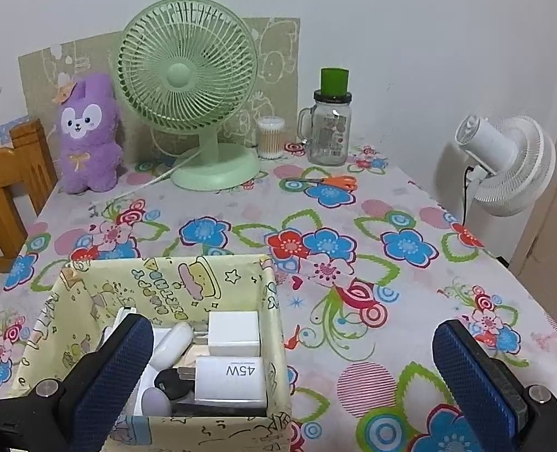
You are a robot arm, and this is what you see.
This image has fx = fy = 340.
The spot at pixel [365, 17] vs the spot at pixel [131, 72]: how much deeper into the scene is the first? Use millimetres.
206 millimetres more distance.
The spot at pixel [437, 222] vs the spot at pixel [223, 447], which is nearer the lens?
That's the spot at pixel [223, 447].
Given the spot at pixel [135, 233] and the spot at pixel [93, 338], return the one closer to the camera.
It looks like the spot at pixel [93, 338] is nearer.
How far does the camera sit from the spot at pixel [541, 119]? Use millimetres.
913 millimetres, roughly.
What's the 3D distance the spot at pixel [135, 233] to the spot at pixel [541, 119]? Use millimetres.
Close to 1321 millimetres.
